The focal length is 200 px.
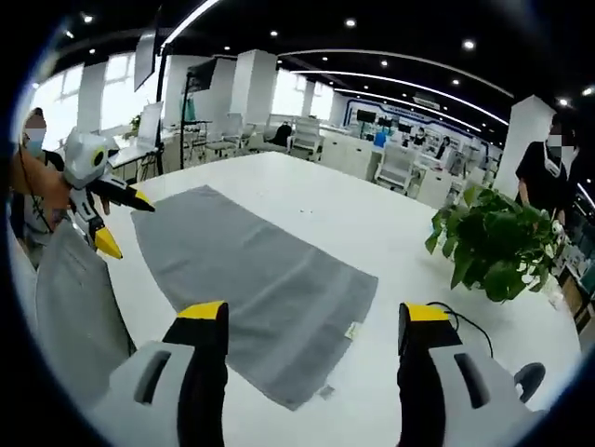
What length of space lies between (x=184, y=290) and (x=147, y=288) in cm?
9.1

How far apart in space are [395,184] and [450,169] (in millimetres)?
1188

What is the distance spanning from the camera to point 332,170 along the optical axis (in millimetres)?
1148

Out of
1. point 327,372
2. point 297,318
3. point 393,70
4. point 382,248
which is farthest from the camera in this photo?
point 393,70

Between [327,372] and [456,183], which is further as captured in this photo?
[456,183]

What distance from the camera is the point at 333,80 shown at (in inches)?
216.07

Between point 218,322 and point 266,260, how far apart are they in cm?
36.5

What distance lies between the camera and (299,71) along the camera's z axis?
4.886 meters

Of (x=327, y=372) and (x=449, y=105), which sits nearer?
(x=327, y=372)

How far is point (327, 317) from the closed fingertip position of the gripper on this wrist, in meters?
0.235

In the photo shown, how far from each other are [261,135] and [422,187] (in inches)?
105.28

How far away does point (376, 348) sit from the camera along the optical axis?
10.76 inches

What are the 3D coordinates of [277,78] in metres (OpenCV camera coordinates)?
(-0.891, -4.176, 4.756)

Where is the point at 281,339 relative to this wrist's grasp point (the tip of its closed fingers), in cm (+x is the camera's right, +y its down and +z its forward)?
(-5.4, 14.0, 14.8)

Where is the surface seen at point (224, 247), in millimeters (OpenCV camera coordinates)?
(-200, 68, 444)

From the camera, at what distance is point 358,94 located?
570.4 centimetres

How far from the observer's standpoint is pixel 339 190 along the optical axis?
0.885 m

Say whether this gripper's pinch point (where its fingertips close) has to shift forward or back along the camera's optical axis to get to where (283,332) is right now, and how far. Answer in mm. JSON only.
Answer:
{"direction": "forward", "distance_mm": 159}

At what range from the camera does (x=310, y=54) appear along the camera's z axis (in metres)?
3.874

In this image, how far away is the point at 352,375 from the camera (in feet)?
0.750

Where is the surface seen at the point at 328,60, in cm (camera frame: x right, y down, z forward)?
(57.8, -433.6, 408.0)

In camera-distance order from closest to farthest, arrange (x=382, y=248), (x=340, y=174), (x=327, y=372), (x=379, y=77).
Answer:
(x=327, y=372) → (x=382, y=248) → (x=340, y=174) → (x=379, y=77)

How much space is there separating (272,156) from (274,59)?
14.427 ft

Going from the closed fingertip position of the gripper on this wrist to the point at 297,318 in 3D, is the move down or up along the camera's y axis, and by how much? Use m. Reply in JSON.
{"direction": "down", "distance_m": 0.119}

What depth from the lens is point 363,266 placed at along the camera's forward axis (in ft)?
1.515

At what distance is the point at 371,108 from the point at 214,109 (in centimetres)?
496.2

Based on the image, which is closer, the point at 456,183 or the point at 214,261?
the point at 214,261
